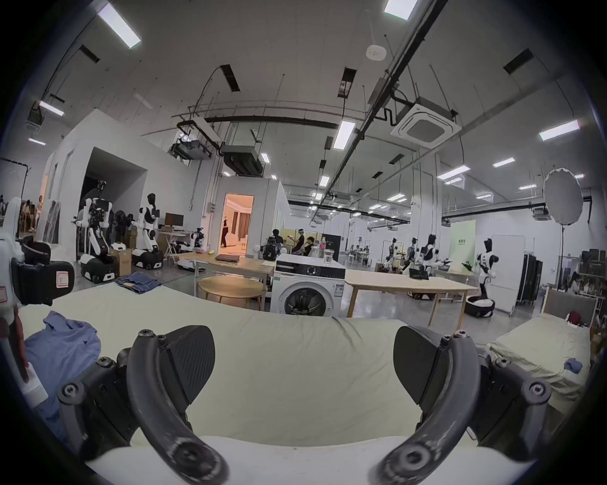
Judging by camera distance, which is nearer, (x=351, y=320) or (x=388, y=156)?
(x=351, y=320)

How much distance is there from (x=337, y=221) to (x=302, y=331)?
7.802 metres

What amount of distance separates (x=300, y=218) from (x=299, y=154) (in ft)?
10.010

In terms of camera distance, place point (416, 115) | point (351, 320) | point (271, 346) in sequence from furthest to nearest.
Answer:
point (416, 115) → point (351, 320) → point (271, 346)

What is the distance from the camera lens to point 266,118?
11.211 feet

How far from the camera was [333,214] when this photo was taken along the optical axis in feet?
27.192

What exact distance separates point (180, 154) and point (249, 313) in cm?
626.5

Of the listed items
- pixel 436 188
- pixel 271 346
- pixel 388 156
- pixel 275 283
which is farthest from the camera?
pixel 388 156

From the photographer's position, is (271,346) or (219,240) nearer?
(271,346)

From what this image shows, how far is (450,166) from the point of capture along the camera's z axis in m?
5.655

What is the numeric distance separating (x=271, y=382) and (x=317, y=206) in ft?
26.639

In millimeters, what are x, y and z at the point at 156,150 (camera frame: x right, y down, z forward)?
(-4149, -2604, 3496)

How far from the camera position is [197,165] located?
5.378 m

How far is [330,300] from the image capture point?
57.02 inches

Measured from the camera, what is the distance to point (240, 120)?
3421mm

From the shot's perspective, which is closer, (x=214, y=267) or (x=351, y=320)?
(x=351, y=320)

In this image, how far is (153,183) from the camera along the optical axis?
3.713 m

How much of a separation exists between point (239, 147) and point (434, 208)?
7.101 meters

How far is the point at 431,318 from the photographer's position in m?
2.093

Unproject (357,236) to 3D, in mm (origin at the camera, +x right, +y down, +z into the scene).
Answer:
(2514, -294, 8097)

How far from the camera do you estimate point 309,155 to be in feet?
25.583

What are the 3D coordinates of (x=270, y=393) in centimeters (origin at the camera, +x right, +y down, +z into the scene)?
(-9.7, 44.3, 40.1)

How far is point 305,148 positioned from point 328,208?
9.728 feet
